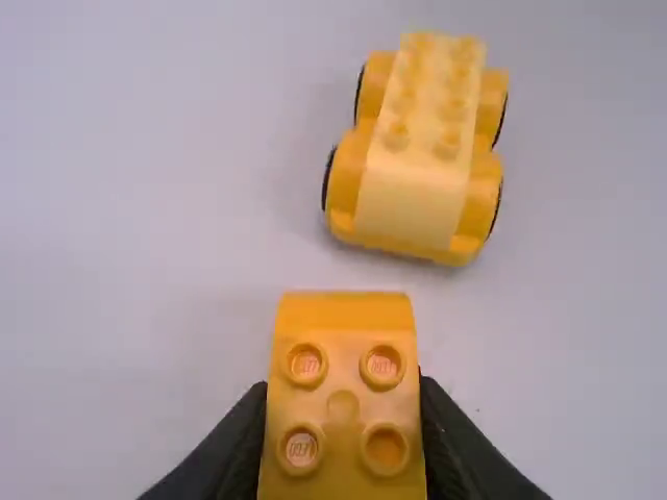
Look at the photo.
Operator: Compute the depth of the yellow block @ (344, 401) in camera coordinates. No need to be exact.
Robot: Roughly 86 mm.
